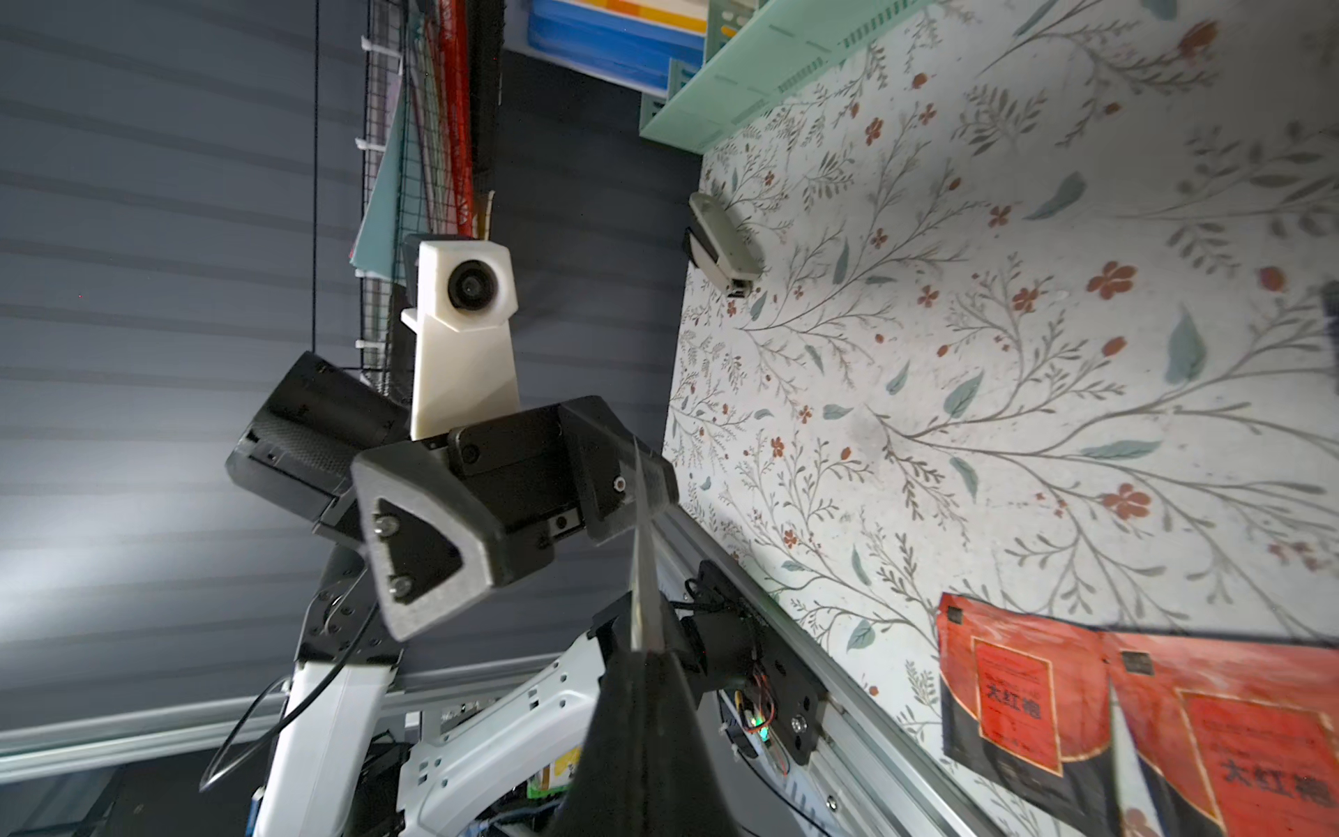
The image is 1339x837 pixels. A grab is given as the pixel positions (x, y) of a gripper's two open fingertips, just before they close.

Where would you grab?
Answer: [[704, 285], [740, 216]]

